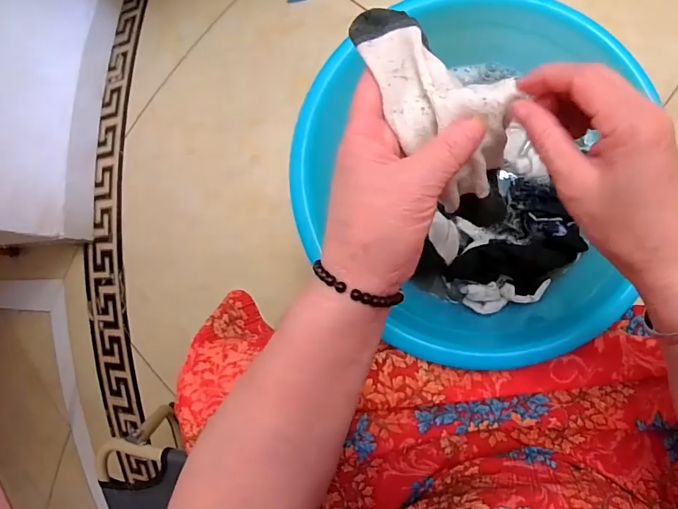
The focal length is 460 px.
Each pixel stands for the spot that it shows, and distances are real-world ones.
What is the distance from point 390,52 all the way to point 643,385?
0.33 m

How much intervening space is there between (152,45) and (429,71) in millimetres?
875

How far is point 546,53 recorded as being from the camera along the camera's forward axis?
0.36m

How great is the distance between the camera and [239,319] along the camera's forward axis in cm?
44.0

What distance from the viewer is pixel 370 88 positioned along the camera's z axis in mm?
243

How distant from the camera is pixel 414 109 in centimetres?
24.5

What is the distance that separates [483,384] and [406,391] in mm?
75

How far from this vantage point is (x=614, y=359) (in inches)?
13.11

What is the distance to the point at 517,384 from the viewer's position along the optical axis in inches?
14.99

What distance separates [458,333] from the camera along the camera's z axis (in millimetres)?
427

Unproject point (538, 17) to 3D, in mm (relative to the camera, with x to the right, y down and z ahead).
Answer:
(176, -224, 352)

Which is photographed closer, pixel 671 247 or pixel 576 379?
pixel 671 247

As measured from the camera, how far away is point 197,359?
1.139 feet

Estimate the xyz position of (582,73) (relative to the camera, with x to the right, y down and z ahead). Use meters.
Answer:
(0.113, -0.087, 0.181)

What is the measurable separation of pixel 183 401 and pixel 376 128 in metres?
0.25

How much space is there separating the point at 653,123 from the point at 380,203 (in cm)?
13.7

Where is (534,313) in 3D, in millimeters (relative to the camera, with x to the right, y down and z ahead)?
(194, 63, 424)

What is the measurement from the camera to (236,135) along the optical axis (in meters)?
0.82

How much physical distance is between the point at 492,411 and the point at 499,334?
0.257 feet
